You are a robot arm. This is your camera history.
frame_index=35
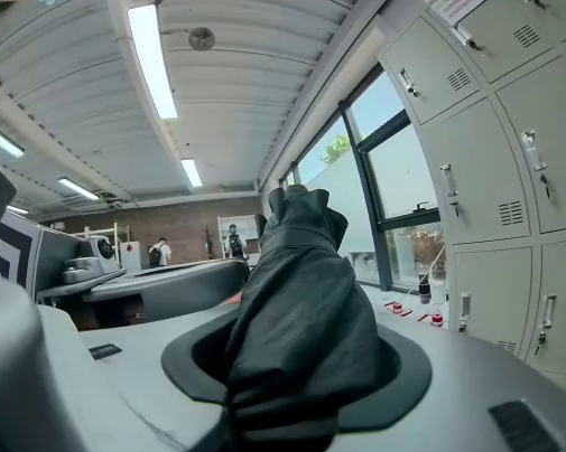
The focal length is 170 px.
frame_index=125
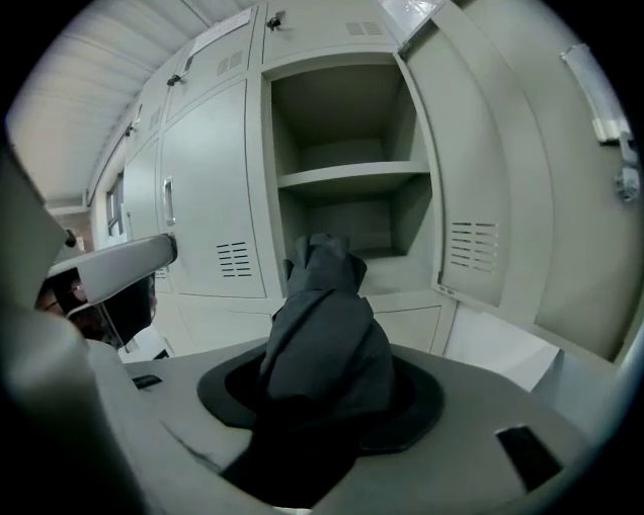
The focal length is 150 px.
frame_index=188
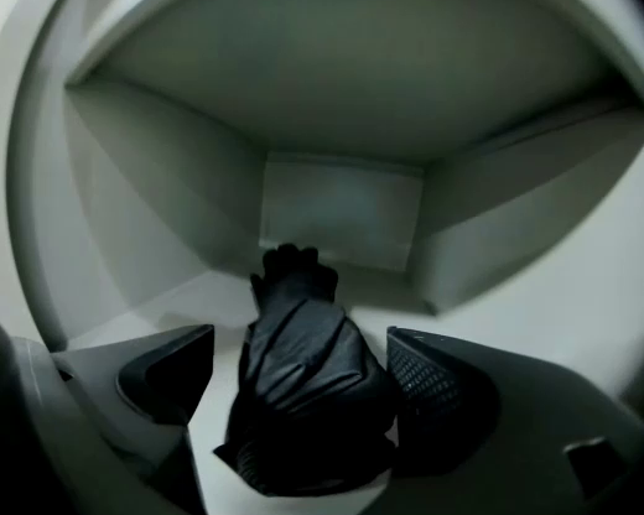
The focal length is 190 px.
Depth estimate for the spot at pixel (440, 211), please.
0.8 ft

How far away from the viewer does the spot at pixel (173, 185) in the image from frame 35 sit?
12.5 ft

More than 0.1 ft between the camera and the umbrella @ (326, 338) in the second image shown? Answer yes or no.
yes

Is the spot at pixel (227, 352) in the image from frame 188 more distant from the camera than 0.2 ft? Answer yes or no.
yes

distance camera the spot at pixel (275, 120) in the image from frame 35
7.7 ft

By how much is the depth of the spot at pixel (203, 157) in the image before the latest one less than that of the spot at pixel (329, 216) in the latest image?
0.5 ft

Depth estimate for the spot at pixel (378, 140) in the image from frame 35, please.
4.3 ft

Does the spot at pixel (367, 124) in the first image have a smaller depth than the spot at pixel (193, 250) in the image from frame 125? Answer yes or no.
no

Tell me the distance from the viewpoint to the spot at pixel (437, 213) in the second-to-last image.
0.6 ft

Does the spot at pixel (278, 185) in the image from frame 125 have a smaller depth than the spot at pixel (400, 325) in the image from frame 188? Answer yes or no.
no

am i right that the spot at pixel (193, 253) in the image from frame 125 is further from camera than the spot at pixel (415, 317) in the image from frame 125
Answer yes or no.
yes

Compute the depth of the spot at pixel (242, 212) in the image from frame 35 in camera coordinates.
14.7 ft

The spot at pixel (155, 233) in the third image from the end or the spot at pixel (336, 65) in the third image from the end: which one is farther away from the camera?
the spot at pixel (155, 233) in the third image from the end

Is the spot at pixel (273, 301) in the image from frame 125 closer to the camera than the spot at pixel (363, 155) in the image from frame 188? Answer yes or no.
yes

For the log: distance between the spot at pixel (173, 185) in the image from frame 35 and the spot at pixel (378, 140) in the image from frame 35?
14.5 ft

